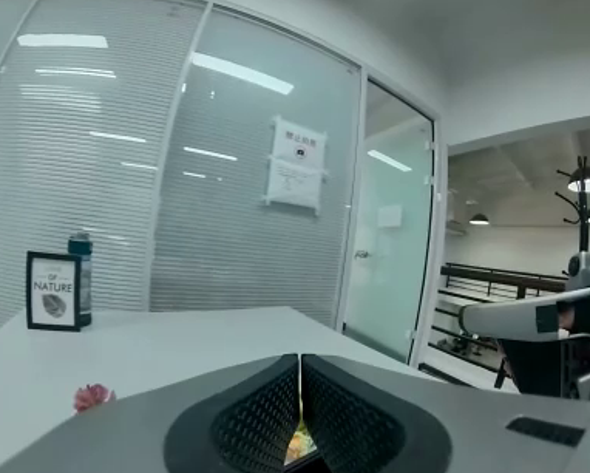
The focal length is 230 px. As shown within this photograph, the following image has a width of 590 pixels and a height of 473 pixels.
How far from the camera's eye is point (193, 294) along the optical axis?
1.06 m

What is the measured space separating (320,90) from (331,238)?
93.3cm

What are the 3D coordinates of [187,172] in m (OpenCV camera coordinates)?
(-0.507, -0.304, 1.030)

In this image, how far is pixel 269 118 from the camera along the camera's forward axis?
118.9cm

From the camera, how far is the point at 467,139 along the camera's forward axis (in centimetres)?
170.7

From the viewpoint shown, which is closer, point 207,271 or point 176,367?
point 176,367

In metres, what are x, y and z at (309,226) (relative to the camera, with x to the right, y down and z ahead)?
(0.083, -0.057, 1.314)

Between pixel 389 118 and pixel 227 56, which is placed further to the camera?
pixel 389 118

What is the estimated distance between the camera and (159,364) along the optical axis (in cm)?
43.5

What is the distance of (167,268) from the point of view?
100.4cm

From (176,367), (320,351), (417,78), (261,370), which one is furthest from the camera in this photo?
(417,78)

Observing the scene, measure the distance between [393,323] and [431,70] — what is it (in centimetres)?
245.0

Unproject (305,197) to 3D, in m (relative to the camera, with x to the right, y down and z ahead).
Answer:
(0.056, -0.221, 1.292)

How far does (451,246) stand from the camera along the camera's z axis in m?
5.21

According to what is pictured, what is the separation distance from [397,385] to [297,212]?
48.10 inches

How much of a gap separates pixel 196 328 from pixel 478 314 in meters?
0.71

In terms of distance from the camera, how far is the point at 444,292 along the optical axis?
195.6cm

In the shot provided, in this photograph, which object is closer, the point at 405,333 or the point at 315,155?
the point at 315,155

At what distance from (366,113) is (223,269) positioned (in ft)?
4.84

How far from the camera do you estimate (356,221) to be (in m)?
1.43

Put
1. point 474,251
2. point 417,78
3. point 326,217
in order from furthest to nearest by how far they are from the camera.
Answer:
point 474,251 > point 417,78 > point 326,217

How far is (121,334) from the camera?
1.708 ft

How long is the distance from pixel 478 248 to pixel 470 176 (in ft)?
5.66
